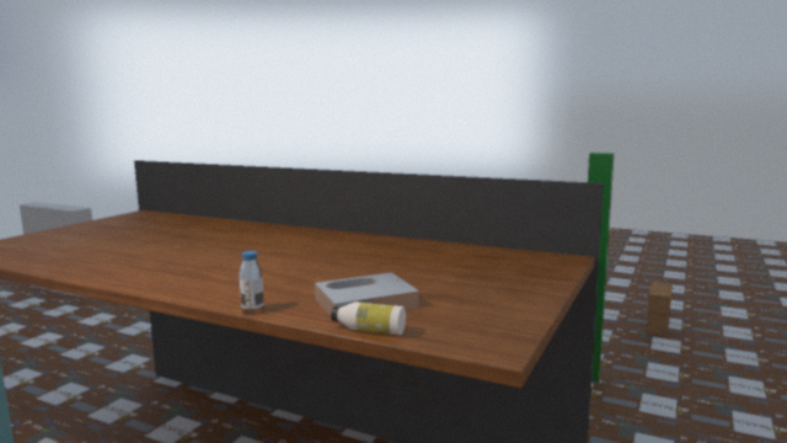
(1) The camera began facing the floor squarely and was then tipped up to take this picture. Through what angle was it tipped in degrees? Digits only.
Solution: 78
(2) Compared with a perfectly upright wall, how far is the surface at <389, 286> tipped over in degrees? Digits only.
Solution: 89
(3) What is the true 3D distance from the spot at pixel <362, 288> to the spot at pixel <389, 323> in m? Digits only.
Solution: 0.189
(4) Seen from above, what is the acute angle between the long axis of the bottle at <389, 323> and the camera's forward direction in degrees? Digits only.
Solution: 73
